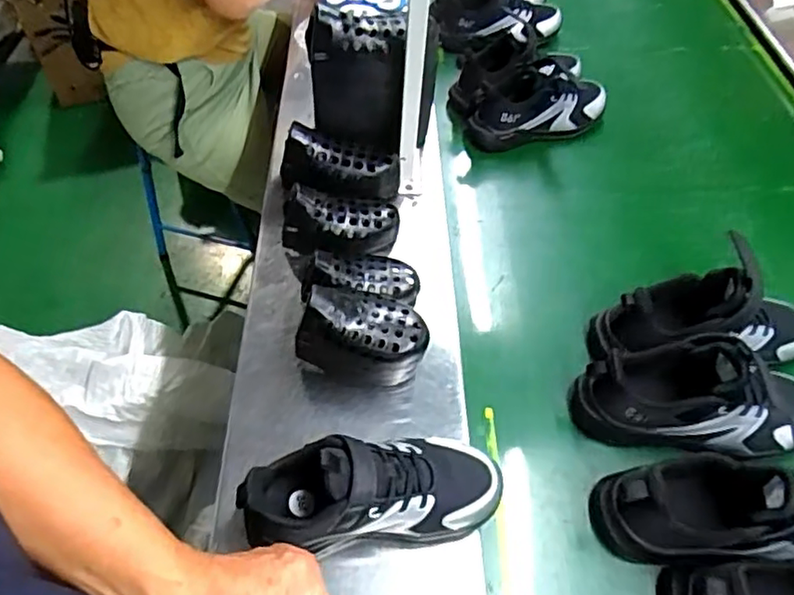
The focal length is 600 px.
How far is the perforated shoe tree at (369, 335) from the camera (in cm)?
60.3
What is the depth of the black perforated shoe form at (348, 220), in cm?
72.3
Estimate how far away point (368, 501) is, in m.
0.48
